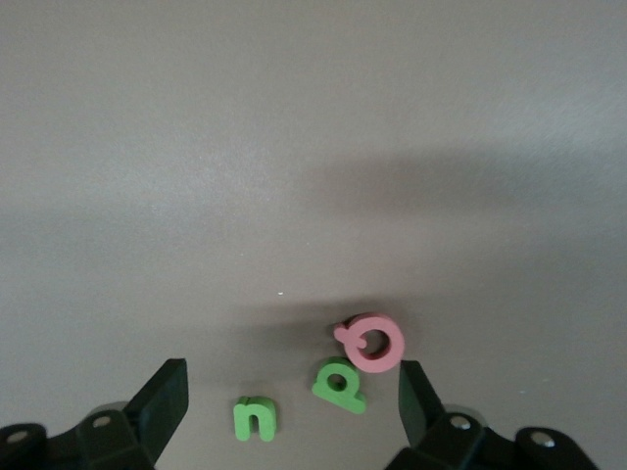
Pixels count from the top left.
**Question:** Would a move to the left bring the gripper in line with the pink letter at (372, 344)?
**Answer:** No.

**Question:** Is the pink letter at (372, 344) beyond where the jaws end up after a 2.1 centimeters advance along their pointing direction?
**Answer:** Yes.

